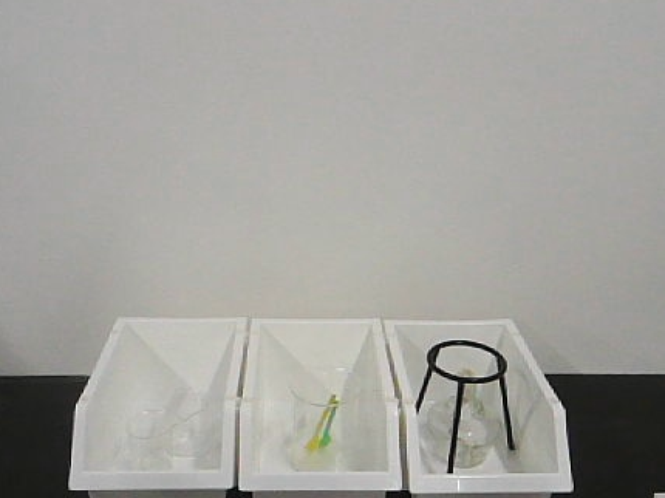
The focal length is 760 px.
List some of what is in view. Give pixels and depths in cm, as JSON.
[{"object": "black metal tripod stand", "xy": [432, 359], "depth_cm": 89.9}, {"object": "glass beaker with droppers", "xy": [319, 402], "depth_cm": 92.2}, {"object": "round glass flask", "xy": [474, 447], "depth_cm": 83.8}, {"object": "clear glassware in left bin", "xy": [156, 436], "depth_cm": 85.6}]
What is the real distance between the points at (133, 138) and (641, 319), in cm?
67.1
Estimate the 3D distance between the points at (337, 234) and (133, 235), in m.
0.247
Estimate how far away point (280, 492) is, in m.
0.730
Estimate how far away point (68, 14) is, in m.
0.822
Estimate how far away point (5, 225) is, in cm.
92.1
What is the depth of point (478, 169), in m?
0.891
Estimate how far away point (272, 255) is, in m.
0.937
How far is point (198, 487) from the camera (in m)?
0.723
